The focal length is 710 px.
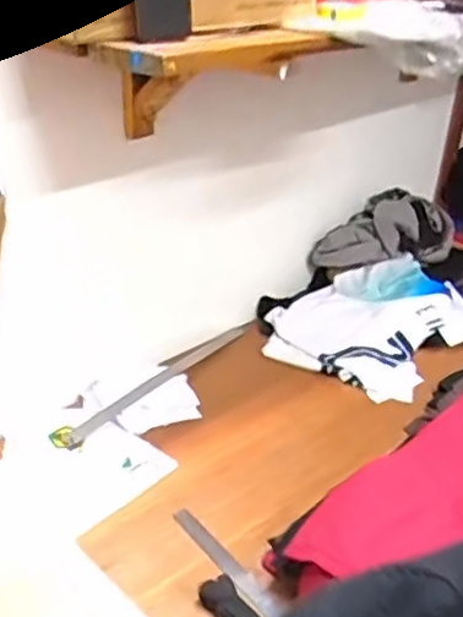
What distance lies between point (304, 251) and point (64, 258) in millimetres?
572

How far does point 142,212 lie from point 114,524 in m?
0.65

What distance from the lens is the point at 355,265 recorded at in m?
1.61

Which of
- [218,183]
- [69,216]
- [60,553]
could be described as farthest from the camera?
[218,183]

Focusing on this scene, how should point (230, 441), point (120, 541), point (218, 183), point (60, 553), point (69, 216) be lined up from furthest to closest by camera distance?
point (218, 183)
point (69, 216)
point (230, 441)
point (120, 541)
point (60, 553)

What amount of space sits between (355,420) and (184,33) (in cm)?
71.6

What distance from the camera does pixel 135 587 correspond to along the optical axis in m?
0.99

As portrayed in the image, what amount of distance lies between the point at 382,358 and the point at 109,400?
1.853 ft

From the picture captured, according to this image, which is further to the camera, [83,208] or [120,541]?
[83,208]

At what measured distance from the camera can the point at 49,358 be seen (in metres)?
1.32

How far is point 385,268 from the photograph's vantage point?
5.190 ft

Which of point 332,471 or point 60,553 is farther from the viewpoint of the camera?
point 332,471

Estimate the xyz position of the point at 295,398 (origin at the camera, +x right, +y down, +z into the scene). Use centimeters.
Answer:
(12.0, 16.8, 132.6)

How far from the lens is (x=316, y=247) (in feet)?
5.43

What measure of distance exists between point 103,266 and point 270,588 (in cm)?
70.4

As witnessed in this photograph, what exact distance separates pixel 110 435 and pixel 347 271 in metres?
0.69

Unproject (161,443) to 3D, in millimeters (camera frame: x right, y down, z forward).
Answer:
(-123, 236, 1227)

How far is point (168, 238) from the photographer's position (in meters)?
1.48

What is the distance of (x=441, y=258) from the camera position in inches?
65.03

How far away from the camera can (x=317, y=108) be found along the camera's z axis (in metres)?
1.57

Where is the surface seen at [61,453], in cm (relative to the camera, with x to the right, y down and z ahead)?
(-28.1, 24.0, 116.1)

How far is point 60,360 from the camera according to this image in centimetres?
132.7

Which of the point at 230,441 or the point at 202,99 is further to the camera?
the point at 202,99
